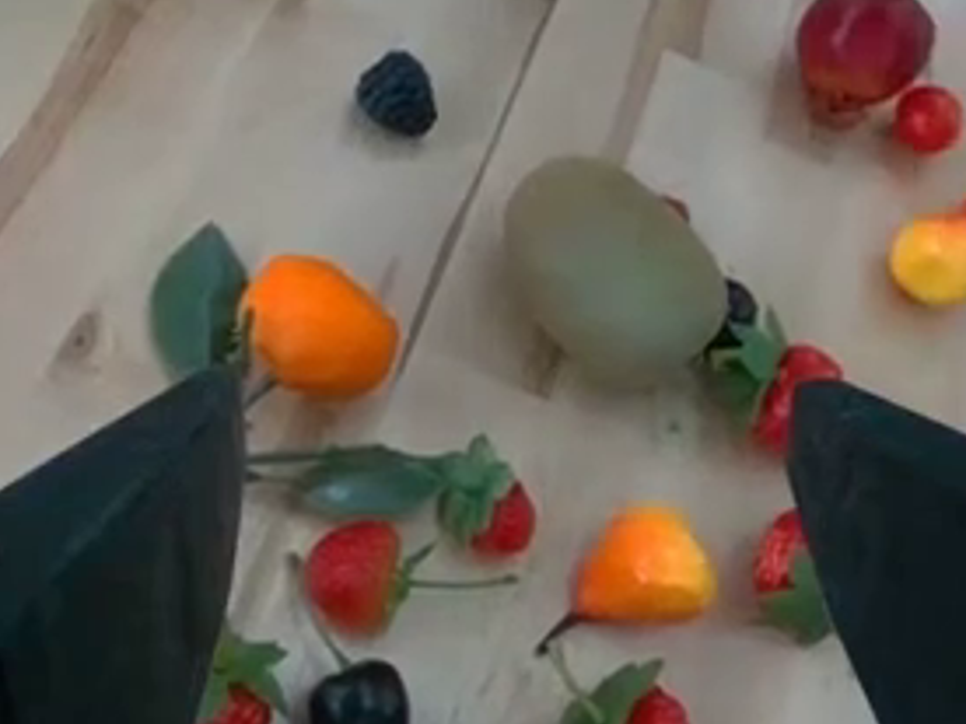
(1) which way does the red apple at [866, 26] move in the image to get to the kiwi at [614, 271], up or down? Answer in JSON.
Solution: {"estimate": "down"}
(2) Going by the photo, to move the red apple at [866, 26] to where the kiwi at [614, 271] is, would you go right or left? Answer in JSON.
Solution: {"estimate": "left"}
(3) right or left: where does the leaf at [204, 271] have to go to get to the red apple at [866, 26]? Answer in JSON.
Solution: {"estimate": "right"}
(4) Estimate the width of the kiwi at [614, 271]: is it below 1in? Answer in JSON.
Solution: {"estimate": false}
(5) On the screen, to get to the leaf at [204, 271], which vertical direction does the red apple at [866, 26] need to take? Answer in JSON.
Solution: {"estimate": "down"}
